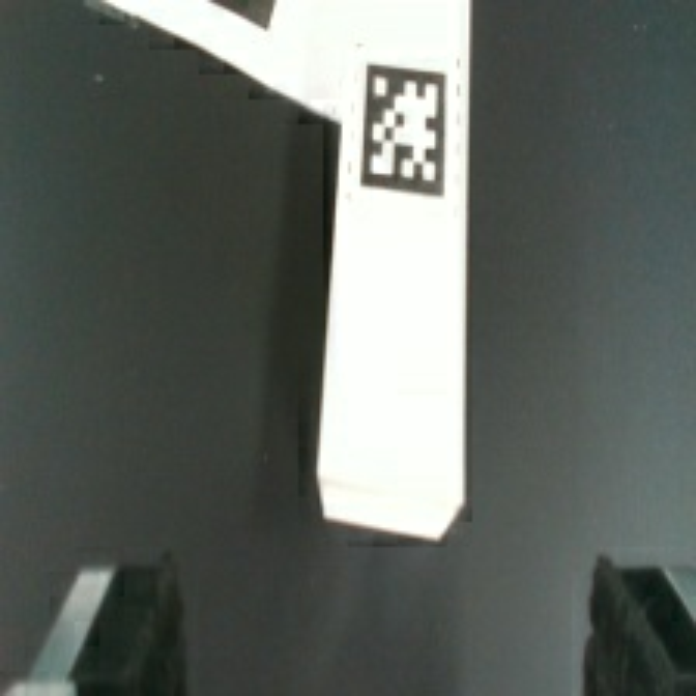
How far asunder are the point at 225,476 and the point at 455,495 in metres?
0.06

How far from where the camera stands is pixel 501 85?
15.7 centimetres

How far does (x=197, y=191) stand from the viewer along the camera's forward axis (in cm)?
14.8

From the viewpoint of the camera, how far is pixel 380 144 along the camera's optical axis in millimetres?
118

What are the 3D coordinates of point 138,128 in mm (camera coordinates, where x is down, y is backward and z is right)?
(-37, -153, -67)

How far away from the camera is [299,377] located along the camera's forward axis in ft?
0.45

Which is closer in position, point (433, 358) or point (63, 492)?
point (433, 358)

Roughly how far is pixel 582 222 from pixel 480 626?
74 millimetres

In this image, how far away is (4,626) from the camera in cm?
12.3

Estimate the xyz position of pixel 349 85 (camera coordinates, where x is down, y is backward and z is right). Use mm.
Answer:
(-36, -122, -1)

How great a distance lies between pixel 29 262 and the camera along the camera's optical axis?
0.471ft

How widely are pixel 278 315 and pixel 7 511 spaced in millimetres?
76

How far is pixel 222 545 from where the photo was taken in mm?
128

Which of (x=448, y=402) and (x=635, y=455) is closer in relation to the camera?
(x=448, y=402)

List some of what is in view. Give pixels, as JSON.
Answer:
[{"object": "slab", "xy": [219, 20]}]

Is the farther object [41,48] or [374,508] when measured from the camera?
[41,48]

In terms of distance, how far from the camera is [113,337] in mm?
139

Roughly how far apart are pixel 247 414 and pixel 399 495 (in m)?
0.05
